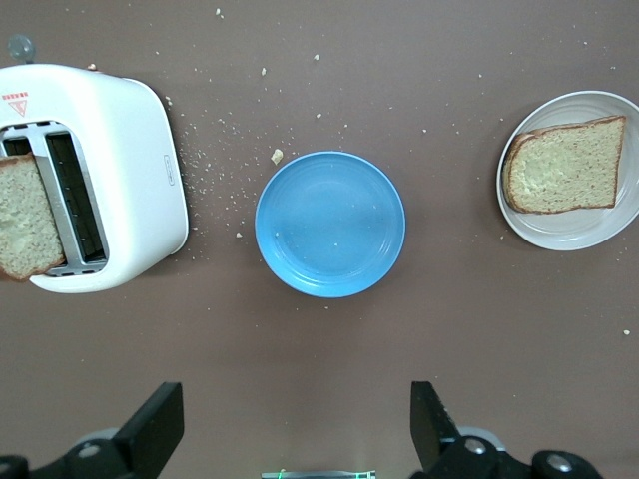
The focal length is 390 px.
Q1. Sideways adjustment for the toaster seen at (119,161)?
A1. left: 18.9 cm

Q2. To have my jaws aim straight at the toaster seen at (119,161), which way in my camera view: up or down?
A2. up

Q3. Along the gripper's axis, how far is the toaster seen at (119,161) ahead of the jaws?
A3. 22.3 cm

